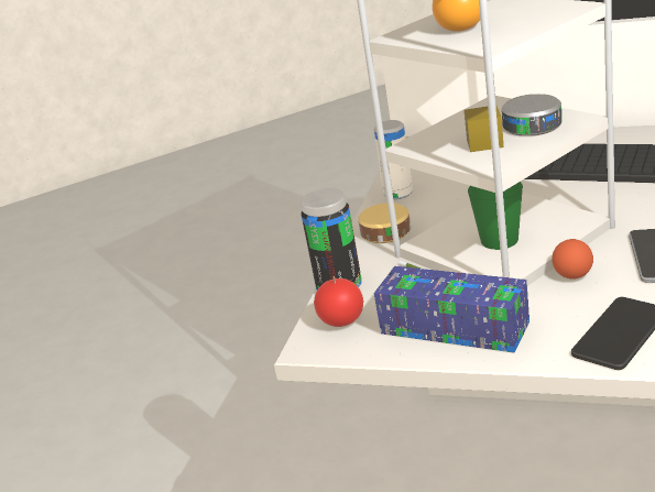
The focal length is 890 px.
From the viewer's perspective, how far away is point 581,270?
4.072 feet

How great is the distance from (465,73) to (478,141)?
1.713ft

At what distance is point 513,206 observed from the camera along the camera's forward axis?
130.5cm

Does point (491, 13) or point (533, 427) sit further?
point (533, 427)

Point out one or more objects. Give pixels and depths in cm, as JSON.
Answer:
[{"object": "cup", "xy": [489, 215], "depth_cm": 131.0}, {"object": "keyboard", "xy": [626, 164], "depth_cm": 152.3}, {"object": "can", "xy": [380, 223], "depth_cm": 144.3}, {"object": "jar", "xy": [330, 237], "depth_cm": 127.9}]

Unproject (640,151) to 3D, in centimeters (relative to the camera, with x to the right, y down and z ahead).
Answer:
(54.6, -16.5, 155.9)

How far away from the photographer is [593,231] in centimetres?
134.9

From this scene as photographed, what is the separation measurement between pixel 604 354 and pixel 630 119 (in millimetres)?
744

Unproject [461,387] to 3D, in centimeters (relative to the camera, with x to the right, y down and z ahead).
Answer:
(17.2, 18.1, 114.0)

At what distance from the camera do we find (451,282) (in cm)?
118.7

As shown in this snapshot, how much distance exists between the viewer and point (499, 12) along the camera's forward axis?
1264 millimetres

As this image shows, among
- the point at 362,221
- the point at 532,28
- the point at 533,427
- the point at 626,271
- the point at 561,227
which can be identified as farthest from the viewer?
the point at 533,427

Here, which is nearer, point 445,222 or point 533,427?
point 445,222

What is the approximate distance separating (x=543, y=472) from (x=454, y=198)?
68.9 cm

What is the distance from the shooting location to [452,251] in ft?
4.468

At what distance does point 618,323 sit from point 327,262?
1.345ft

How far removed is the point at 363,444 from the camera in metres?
2.054

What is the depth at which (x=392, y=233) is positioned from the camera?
1.389 m
